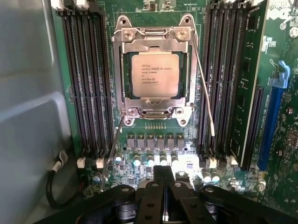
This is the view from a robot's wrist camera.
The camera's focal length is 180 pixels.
1. For this image, is the camera closer to pixel x=19, y=210 or not, when compared with the cpu at x=154, y=74? Reply YES or NO.
YES
2. Find the distance between pixel x=76, y=111 and the camera. Answer in millimetres.
187 millimeters
3. Need depth of the motherboard at x=154, y=145 from the camera. Answer in millimetres.
191 millimeters
